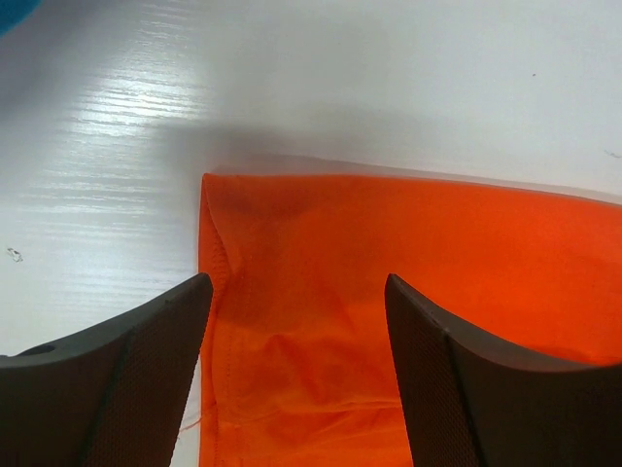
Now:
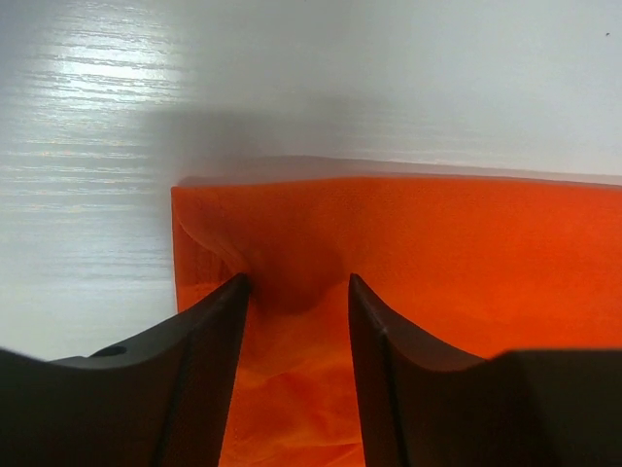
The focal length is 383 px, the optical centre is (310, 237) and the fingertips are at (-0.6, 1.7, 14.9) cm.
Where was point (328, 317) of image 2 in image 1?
[326, 292]
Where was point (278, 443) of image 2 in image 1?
[275, 403]
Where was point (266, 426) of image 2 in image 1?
[266, 387]
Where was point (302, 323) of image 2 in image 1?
[302, 296]
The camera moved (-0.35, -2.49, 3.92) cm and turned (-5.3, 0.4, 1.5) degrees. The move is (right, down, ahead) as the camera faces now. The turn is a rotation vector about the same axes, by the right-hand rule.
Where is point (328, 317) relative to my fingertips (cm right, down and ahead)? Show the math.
Match in image 1: (326, 292)
Lens distortion: small
Corrected for the turn = (326, 292) rotated by (5.3, -0.4, -1.5) degrees = (324, 256)
Parallax in y = 256 - 317 = -61 px
Pixels from centre = 256 - 237 = 19 px
Depth = (focal length * move down - pixels from centre * move ahead) / parallax = (383 * (-2.49) - 19 * 3.92) / (-61) = (-953.67 - 74.48) / (-61) = -1028.15 / (-61) = 16.9 cm
Right of the camera = (x - centre x) * depth / focal length = (328 - 310) * 16.9 / 383 = 0.8 cm
Down from the camera = (y - centre y) * depth / focal length = (317 - 237) * 16.9 / 383 = 3.5 cm
From the fingertips = (right, down, depth) - fingertips = (0.8, 3.5, 16.9) - (-0.6, 1.7, 14.9) = (1.4, 1.8, 2.0) cm
Would closing now pinch that exact spot? no
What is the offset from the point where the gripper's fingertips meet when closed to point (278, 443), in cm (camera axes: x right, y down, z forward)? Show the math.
Match in image 1: (275, 403)
Lens distortion: small
Corrected for the turn = (275, 403) rotated by (5.3, -0.4, -1.5) degrees = (277, 363)
Parallax in y = 363 - 443 = -80 px
Pixels from centre = 363 - 237 = 126 px
Depth = (focal length * move down - pixels from centre * move ahead) / parallax = (383 * (-2.49) - 126 * 3.92) / (-80) = (-953.67 - 493.92) / (-80) = -1447.59 / (-80) = 18.1 cm
Right of the camera = (x - centre x) * depth / focal length = (278 - 310) * 18.1 / 383 = -1.5 cm
Down from the camera = (y - centre y) * depth / focal length = (443 - 237) * 18.1 / 383 = 9.7 cm
From the fingertips = (right, down, depth) - fingertips = (-1.5, 9.7, 18.1) - (-0.6, 1.7, 14.9) = (-0.9, 8.0, 3.2) cm
Would closing now pinch that exact spot? no
